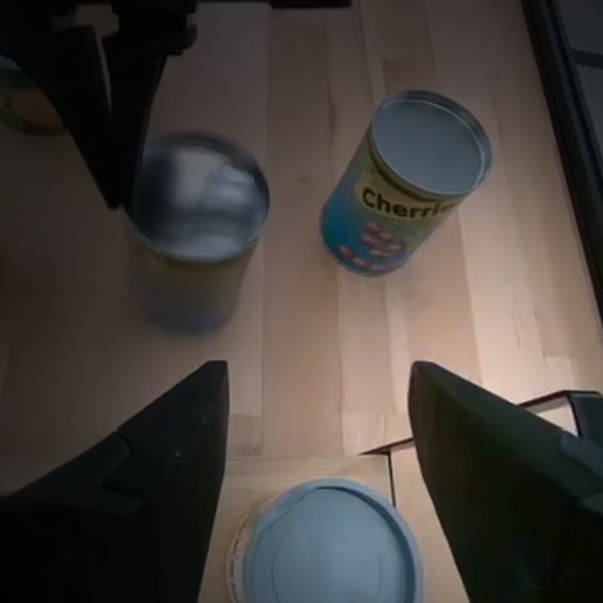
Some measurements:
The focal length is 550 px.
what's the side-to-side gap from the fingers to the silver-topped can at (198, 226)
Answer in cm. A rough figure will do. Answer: left 4
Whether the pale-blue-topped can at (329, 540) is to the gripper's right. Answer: yes
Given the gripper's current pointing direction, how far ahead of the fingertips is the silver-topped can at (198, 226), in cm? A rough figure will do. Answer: 13
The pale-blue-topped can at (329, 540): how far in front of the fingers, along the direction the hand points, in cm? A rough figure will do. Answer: 5
